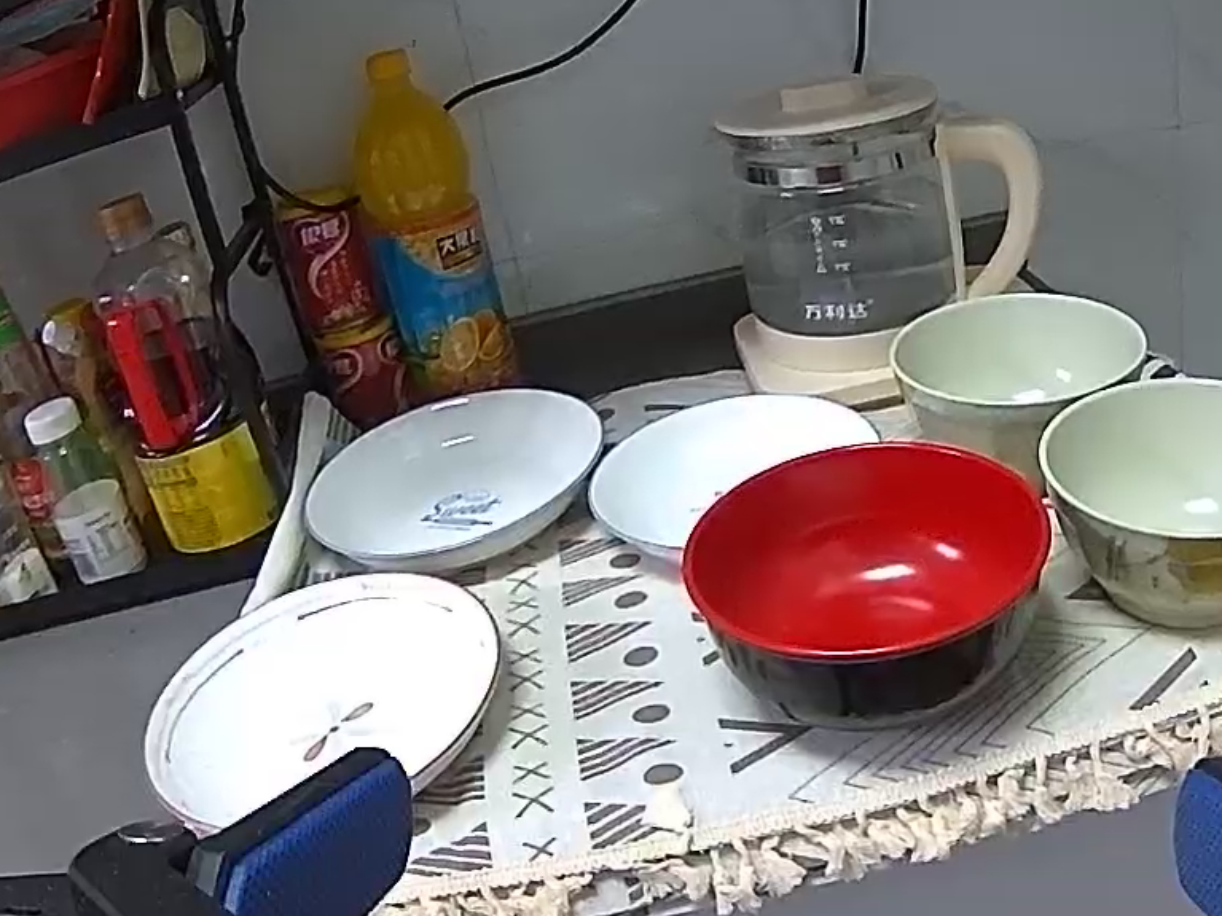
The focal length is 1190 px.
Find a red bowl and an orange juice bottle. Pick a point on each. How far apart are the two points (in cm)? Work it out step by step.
Red bowl: pixel (856, 550), depth: about 58.4 cm
Orange juice bottle: pixel (415, 169), depth: about 74.1 cm
Difference across the image: about 36.8 cm
Depth difference = 74.1 - 58.4 = 15.7 cm
Distance = sqrt(difference across the image^2 + depth difference^2) = sqrt(36.8^2 + 15.7^2) = 40.0 cm
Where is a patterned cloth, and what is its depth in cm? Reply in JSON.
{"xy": [626, 779], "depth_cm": 51.5}
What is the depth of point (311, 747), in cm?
54.9
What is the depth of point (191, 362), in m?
0.668
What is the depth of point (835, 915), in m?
0.560
